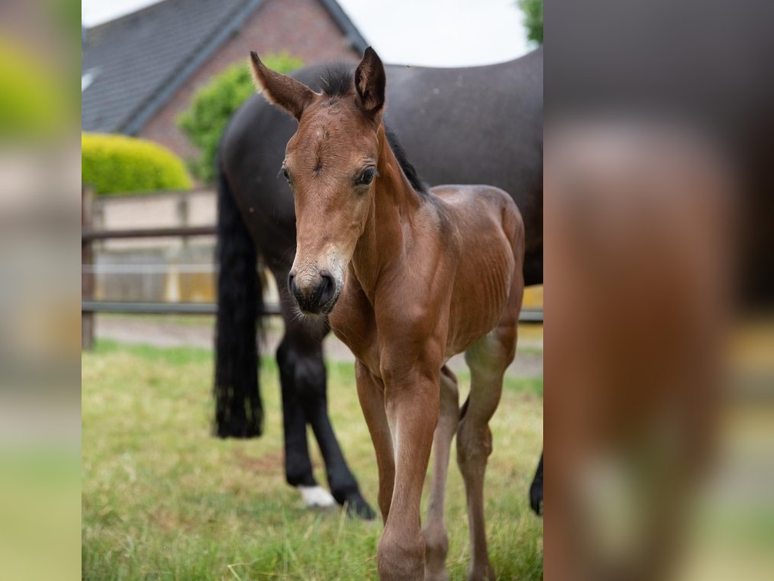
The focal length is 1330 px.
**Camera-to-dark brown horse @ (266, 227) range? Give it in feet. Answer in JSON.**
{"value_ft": 15.8}

